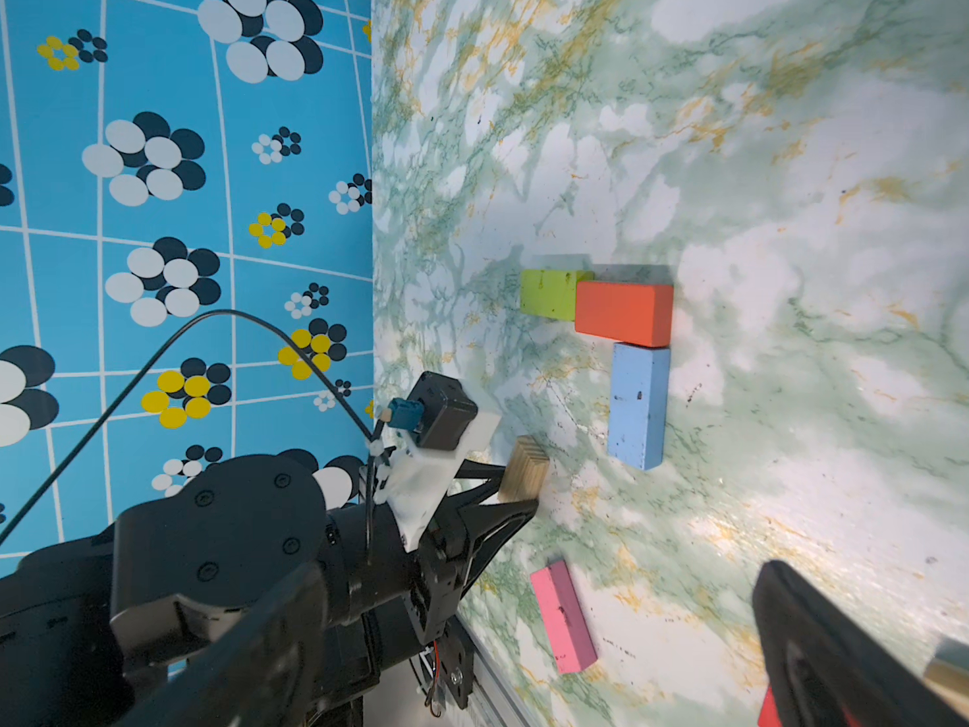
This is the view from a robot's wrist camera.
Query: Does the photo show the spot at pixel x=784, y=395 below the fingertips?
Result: No.
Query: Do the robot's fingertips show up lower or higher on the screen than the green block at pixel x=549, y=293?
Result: Lower.
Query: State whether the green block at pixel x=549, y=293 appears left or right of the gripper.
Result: Right.
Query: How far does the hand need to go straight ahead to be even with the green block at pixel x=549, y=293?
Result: 19.5 cm.
